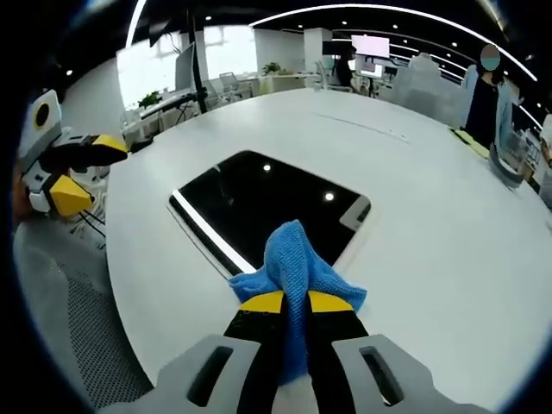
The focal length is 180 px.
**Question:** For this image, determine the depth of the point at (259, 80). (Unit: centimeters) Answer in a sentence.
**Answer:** The point at (259, 80) is at a depth of 330.4 cm.

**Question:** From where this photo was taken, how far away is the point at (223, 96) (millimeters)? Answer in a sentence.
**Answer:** The camera sees the point at (223, 96) at a depth of 3076 mm.

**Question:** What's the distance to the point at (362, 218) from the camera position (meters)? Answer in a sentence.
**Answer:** The point at (362, 218) sits 0.180 m from the camera.

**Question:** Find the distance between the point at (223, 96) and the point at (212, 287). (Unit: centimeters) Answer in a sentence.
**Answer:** The point at (212, 287) lies at a distance from the point at (223, 96) of about 402.6 cm.

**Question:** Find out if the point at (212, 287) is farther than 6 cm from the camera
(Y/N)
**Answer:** Y

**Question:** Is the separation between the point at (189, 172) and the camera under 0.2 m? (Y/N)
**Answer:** N

